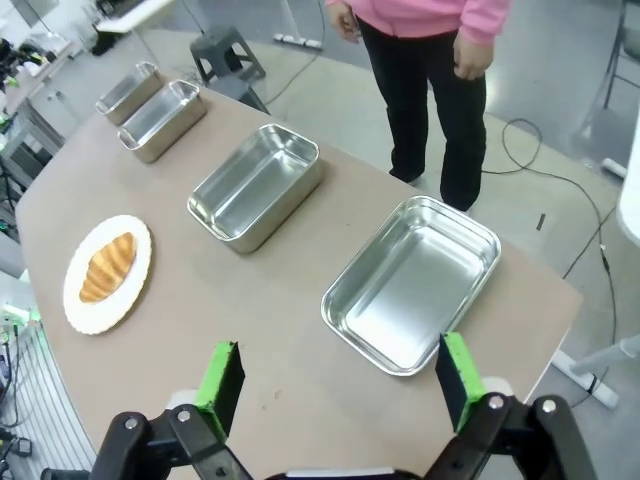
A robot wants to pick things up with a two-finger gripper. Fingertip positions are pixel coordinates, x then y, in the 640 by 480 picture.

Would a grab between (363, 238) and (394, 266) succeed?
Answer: Yes

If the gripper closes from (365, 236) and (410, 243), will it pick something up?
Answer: Yes

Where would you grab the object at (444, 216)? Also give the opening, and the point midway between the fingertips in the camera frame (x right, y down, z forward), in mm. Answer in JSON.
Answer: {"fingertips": [[464, 284], [490, 304]], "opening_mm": 36, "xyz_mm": [168, 50, 361]}

